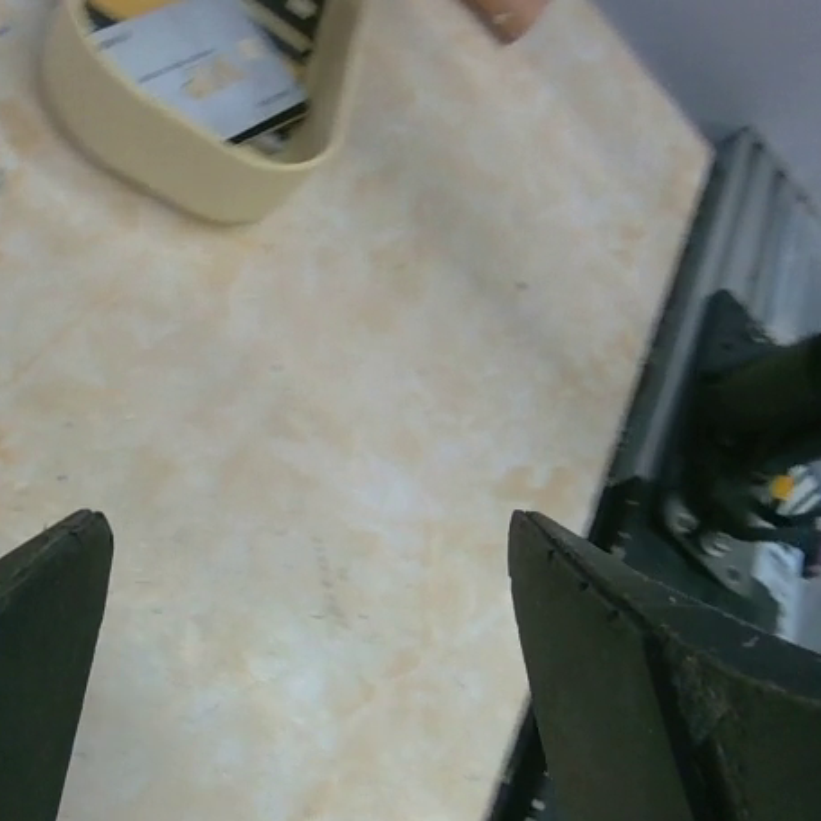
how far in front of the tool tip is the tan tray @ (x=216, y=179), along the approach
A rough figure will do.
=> 154 mm.
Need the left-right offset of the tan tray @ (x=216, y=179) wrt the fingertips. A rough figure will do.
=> Left by 31 mm.
